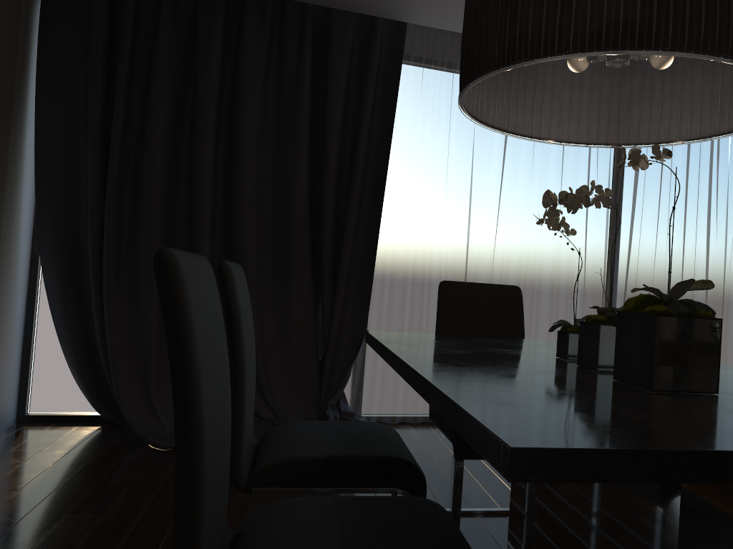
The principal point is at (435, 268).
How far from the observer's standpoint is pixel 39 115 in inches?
135

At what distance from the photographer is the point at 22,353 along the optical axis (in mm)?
3582

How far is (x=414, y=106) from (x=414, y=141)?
241 mm

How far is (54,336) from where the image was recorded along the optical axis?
3.67 meters

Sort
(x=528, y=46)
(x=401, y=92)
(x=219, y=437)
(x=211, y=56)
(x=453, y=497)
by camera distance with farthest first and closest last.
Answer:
(x=401, y=92) → (x=211, y=56) → (x=453, y=497) → (x=528, y=46) → (x=219, y=437)

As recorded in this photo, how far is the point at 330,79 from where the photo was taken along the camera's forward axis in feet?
12.6

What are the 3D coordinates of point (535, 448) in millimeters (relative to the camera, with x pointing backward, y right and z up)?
(-713, 112, -204)

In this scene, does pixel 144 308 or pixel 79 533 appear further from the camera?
pixel 144 308

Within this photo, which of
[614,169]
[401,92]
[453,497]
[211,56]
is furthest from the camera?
[614,169]

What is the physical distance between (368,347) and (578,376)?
289 cm

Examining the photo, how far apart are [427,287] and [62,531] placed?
2.57 meters

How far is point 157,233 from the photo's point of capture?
11.5 ft

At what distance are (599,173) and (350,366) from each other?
2.33 metres

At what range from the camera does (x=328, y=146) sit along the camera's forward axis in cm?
386

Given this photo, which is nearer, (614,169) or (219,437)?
(219,437)

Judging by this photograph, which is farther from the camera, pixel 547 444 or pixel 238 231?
pixel 238 231

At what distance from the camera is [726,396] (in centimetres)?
123

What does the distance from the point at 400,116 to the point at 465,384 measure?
11.0 feet

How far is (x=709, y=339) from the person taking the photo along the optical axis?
124cm

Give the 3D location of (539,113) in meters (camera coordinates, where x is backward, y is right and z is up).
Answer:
(-1.70, 0.28, 0.42)

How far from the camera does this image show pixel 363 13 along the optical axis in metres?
3.69

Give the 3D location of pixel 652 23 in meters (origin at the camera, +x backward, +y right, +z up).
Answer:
(-1.21, 0.42, 0.47)

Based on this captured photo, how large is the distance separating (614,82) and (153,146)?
2.89m
